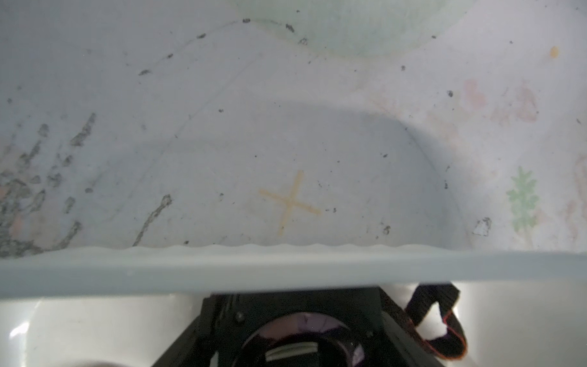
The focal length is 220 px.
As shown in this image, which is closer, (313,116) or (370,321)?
(370,321)

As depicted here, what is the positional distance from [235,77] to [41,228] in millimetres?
102

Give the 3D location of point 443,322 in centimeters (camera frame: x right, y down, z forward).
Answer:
(8.0, 6.9, 11.4)

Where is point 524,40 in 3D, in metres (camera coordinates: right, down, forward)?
(0.129, -0.075, 0.128)

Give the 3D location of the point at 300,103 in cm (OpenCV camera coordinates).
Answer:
(0.3, -3.6, 10.7)

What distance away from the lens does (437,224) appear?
119 millimetres

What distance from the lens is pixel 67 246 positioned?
0.297 feet

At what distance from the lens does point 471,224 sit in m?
0.123

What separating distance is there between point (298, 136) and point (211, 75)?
1.86 inches

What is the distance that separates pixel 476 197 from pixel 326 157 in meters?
0.089

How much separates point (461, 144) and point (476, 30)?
0.189 feet

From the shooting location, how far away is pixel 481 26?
0.123 meters

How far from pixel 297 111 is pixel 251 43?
0.036 m

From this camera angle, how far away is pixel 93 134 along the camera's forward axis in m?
0.092

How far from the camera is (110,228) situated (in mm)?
93

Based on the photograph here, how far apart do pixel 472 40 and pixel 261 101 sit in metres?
0.119

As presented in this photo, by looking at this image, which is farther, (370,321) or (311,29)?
(311,29)

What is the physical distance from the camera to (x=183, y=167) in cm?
9.8

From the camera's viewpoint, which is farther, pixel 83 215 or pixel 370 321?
pixel 83 215

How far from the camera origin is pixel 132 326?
0.093 metres

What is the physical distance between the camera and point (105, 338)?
0.092 metres
